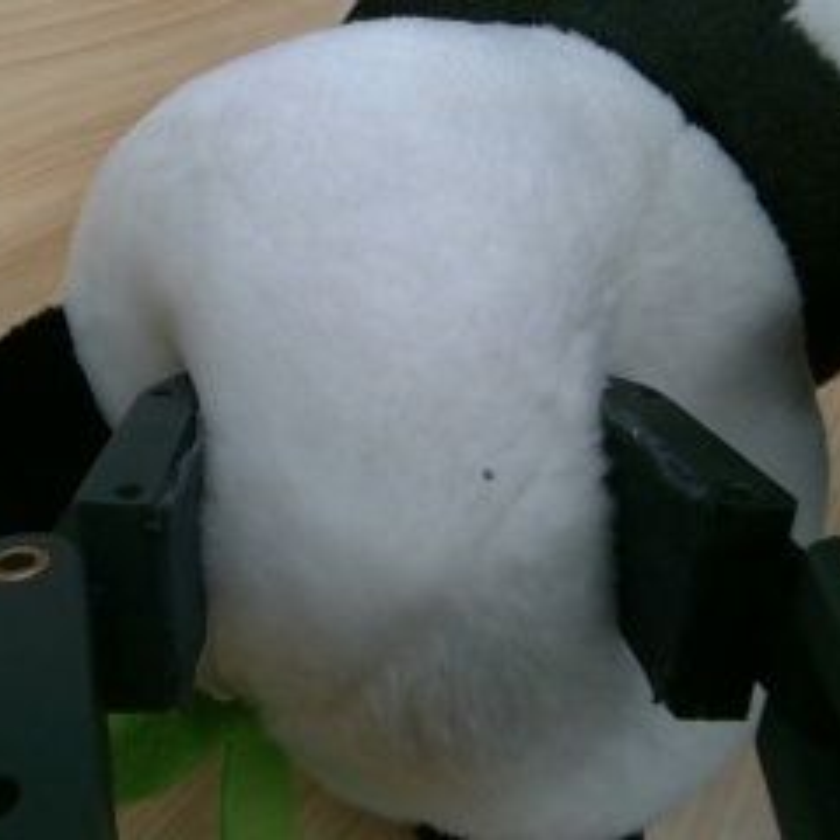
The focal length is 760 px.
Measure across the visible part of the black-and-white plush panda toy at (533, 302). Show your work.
Actual span ≈ 10.5 cm
Opposite edges: (180, 92), (823, 476)
Apparent span = √((823 − 180)² + (476 − 92)²) = 749 px
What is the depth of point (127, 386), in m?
0.104
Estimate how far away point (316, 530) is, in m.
0.082
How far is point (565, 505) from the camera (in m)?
0.084
